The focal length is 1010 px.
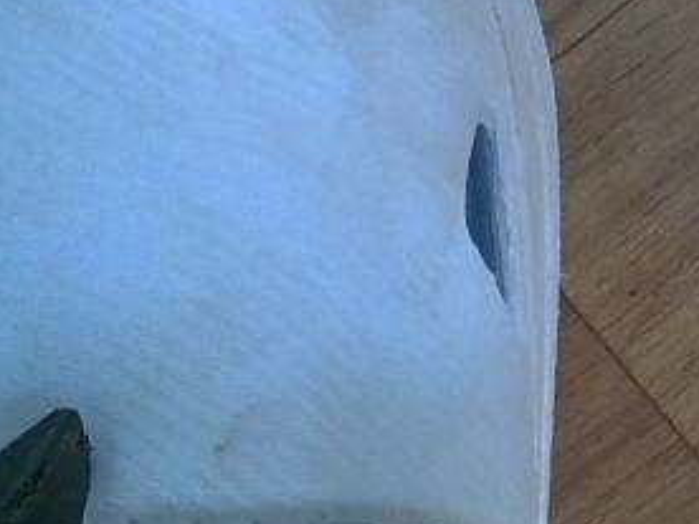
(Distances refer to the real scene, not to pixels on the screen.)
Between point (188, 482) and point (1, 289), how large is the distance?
0.089 ft

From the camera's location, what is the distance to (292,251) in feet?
0.342

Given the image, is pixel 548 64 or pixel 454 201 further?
pixel 548 64

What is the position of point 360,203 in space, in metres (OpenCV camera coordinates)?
(0.001, -0.006, 0.107)

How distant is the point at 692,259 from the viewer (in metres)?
0.154

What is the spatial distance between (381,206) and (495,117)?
2.7 centimetres

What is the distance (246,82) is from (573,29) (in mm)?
67

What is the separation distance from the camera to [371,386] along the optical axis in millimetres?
104

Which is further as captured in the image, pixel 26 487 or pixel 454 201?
pixel 454 201

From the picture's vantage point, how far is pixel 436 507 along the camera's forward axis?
10.5 cm

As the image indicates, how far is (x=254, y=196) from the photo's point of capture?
0.105m

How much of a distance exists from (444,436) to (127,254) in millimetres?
38

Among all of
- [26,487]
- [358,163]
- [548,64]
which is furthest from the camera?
[548,64]

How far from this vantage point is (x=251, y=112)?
107 mm

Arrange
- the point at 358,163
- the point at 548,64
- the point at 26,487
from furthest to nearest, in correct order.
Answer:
the point at 548,64, the point at 358,163, the point at 26,487

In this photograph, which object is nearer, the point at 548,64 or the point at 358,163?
the point at 358,163

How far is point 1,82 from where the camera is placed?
108 mm

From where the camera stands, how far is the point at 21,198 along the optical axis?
10.6cm

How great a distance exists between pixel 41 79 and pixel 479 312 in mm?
53

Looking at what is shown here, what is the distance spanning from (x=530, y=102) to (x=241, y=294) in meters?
0.058

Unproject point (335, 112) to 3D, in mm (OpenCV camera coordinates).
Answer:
(-1, -16, 108)

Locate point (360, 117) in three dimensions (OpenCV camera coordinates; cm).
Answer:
(0.1, -1.6, 10.9)

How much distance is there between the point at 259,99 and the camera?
107mm
